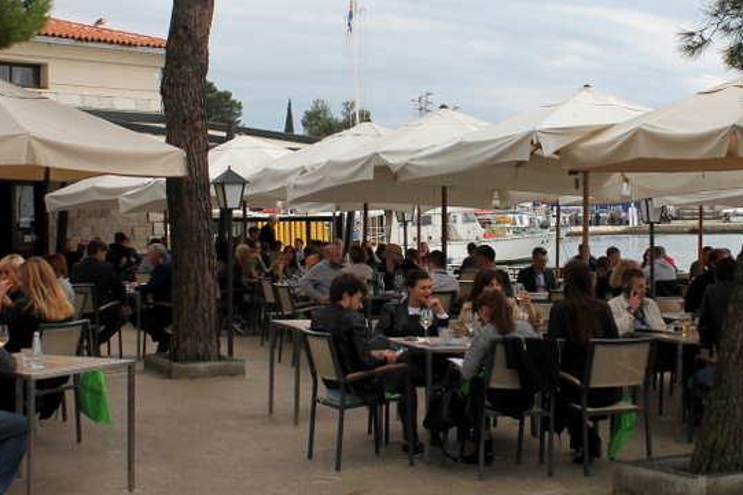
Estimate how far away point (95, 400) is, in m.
6.840
